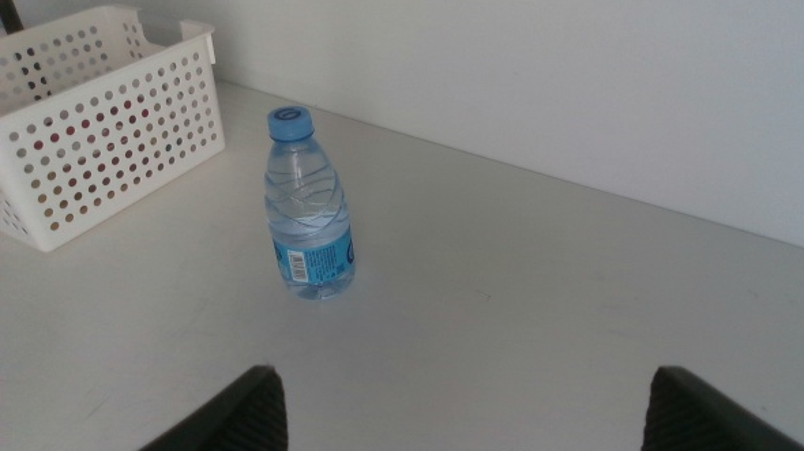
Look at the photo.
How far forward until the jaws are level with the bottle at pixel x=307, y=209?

36.0 centimetres in the pointing direction.

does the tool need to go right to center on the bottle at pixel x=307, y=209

no

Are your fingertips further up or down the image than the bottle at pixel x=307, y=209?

In the image, the fingertips appear further down.

